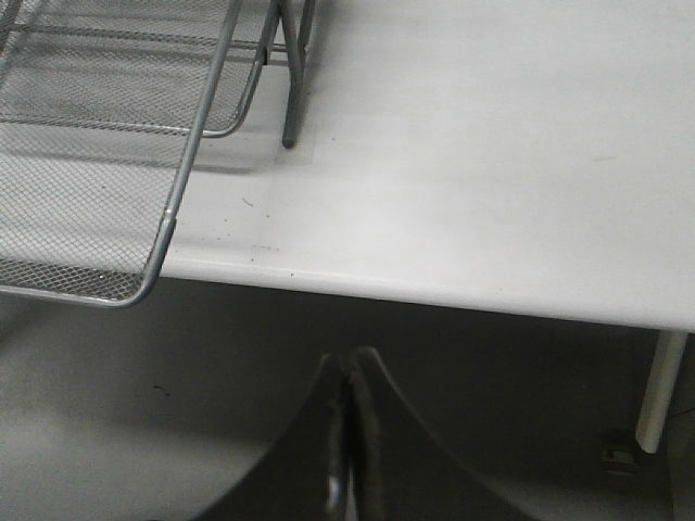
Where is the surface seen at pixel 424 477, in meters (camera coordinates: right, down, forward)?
(0.010, 0.029, 0.067)

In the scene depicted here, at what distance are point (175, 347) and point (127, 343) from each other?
0.370ft

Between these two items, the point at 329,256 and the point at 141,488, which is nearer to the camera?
the point at 329,256

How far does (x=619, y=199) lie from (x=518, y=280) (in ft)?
0.338

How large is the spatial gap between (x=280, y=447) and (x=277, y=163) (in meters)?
0.369

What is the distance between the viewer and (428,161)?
1.383 feet

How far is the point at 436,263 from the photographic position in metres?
0.383

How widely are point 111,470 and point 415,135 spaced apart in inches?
38.94

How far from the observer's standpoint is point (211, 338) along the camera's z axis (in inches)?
46.26

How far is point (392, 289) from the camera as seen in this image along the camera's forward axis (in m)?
0.378

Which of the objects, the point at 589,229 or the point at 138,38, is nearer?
the point at 589,229

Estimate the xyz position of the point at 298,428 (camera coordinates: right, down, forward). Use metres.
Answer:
(-0.007, 0.027, 0.082)

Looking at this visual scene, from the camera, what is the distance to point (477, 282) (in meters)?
0.375

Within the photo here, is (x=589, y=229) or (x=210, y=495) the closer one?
(x=589, y=229)

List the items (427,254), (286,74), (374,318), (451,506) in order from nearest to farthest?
(451,506) < (427,254) < (286,74) < (374,318)

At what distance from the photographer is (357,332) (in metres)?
1.069

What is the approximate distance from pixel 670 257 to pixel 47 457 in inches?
46.55

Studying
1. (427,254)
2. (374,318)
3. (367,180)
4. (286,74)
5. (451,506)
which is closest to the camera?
(451,506)

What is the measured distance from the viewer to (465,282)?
0.375 metres

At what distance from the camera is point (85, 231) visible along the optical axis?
0.413 metres

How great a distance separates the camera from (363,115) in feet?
1.461

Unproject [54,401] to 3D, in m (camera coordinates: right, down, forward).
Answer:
(-0.619, 0.328, 1.155)
